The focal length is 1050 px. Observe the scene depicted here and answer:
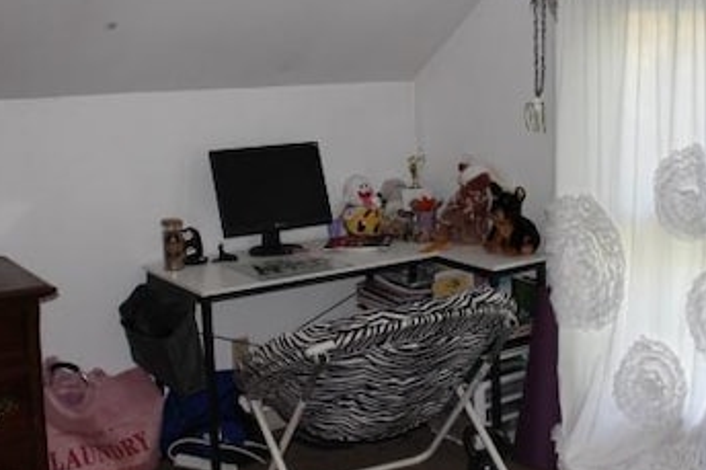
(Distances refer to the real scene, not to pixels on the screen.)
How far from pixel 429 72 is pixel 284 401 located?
1824 millimetres

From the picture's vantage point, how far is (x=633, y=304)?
348 cm

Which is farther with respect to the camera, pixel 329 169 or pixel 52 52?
pixel 329 169

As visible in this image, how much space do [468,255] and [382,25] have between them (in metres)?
0.97

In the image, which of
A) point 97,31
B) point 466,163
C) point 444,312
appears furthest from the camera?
point 466,163

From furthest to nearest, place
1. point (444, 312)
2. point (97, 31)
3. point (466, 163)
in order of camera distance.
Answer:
point (466, 163)
point (97, 31)
point (444, 312)

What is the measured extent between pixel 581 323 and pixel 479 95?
1.10 meters

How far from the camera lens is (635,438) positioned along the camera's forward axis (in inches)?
138

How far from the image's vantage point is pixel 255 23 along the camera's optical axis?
3.81 metres

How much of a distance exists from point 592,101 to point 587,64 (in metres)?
0.13

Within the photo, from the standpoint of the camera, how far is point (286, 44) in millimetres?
3993

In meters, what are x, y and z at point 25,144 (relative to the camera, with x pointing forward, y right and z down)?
(3.76, -1.15, -0.32)

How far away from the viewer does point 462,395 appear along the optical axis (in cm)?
337

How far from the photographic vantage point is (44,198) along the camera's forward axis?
12.5 ft

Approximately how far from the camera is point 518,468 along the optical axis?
12.4 feet

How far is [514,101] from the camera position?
4.06 metres

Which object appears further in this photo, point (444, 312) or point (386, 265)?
point (386, 265)

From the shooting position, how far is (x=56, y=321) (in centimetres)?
391

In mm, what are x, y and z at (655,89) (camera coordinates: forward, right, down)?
(3276, 966, -464)

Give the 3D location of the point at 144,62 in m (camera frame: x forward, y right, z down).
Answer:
(3.79, -0.75, -0.62)

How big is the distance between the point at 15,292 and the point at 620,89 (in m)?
1.99

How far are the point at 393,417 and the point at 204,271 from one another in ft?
3.35
